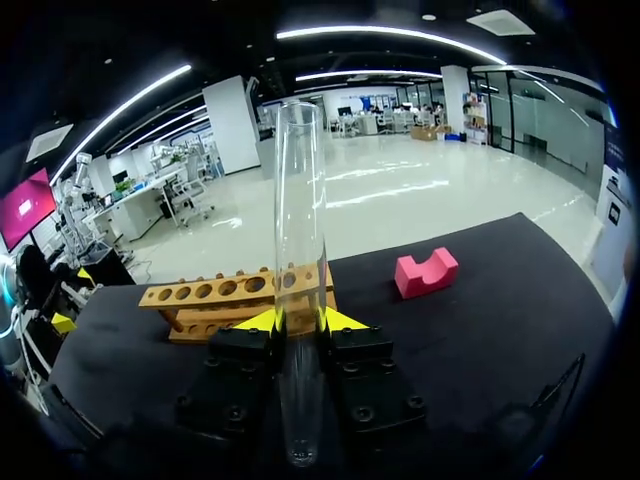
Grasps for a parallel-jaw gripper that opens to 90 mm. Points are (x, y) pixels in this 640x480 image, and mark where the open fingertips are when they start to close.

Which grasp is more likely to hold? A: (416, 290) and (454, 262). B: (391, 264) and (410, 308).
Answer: B

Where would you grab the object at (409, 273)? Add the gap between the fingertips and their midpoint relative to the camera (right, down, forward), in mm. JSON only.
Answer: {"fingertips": [[426, 256], [449, 298]], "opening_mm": 89, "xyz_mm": [181, 59, 249]}

